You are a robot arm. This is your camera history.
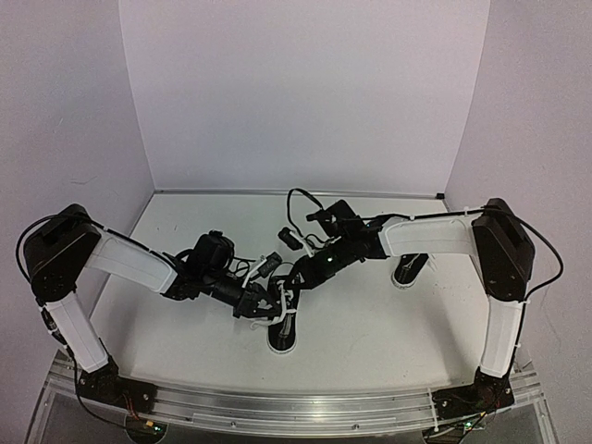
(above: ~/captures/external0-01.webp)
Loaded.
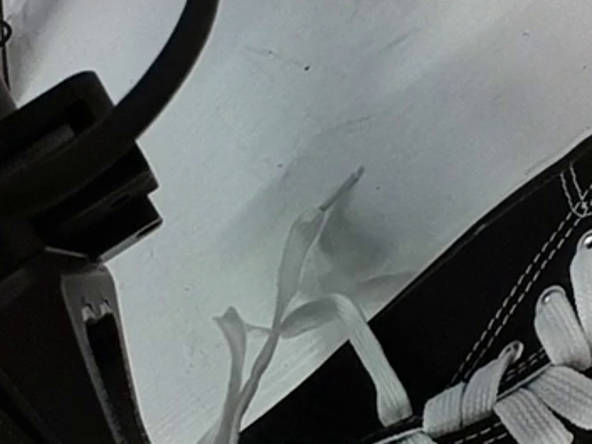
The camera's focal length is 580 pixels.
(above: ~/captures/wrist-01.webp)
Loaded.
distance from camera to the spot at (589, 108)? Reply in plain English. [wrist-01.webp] From where the picture was taken, the spot at (589, 108) is about 16.4 centimetres away.
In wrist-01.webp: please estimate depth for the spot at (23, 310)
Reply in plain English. The camera is separated from the spot at (23, 310) by 10.4 centimetres.
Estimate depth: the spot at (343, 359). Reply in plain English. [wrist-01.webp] In camera coordinates, the spot at (343, 359) has a depth of 17.3 centimetres.
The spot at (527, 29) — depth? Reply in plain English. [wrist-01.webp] The spot at (527, 29) lies at roughly 18.0 centimetres from the camera.
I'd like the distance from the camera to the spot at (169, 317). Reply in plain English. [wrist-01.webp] The spot at (169, 317) has a depth from the camera of 26.9 centimetres.
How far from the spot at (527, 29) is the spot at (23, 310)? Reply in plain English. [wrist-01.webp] Taking depth into account, the spot at (23, 310) and the spot at (527, 29) are 17.4 centimetres apart.
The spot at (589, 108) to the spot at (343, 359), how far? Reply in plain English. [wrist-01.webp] distance from the spot at (589, 108) to the spot at (343, 359) is roughly 11.0 centimetres
